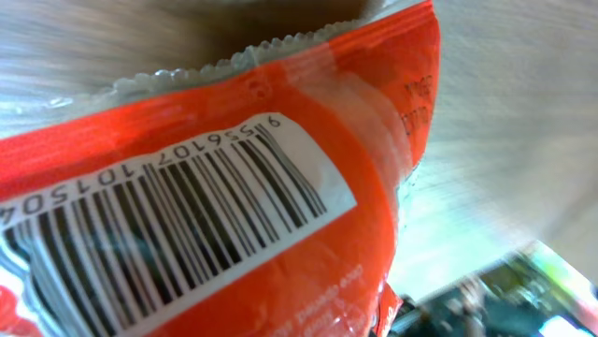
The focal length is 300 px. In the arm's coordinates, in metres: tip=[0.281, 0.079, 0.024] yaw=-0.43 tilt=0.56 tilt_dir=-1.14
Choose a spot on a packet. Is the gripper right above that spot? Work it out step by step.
Packet: pixel (200, 201)
Where the gripper would land: (255, 196)
Offset right in the image ~ -0.019 m
Offset up in the image ~ 0.049 m
Image right, in the arm's axes = (cos(yaw), sin(yaw)) = (cos(-0.43), sin(-0.43)) = (0.909, -0.417)
Image up, in the arm's axes = (-sin(yaw), cos(yaw)) = (0.417, 0.909)
Move = offset right * image right + offset up * image up = -0.019 * (0.909, -0.417) + 0.049 * (0.417, 0.909) = (0.003, 0.052) m
Target = tip + move = (0.281, 0.079) + (0.003, 0.052) = (0.284, 0.131) m
Length of the move = sqrt(0.003**2 + 0.052**2) = 0.052 m
Lined up (within 0.02 m)? 0.052 >= 0.02, so no
